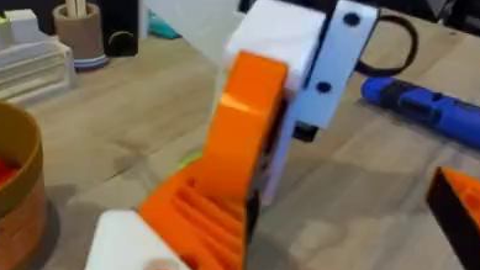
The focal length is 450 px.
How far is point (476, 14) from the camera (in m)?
1.610
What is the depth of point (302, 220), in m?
0.410
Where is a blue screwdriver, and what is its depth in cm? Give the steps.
Position in the image: (470, 123)
Opposite edges: (456, 139), (468, 104)
Size in the image = √((468 - 456)² + (139 - 104)²) = 37 px
Actual size ≈ 4.2 cm
Distance = focal length × actual size / size in the image = 450 × 4.2 / 37 = 51.1 cm
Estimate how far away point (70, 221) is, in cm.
38.4
